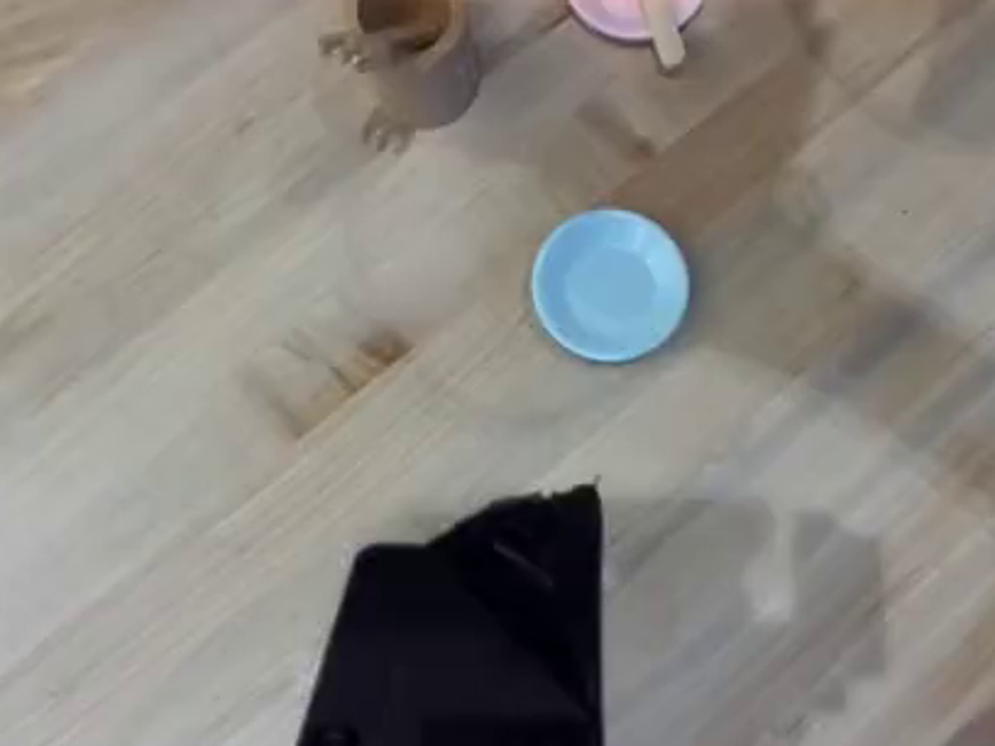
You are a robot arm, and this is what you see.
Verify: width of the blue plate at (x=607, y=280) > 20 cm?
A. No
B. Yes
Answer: A. No
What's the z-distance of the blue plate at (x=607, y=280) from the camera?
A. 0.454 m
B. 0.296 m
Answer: A. 0.454 m
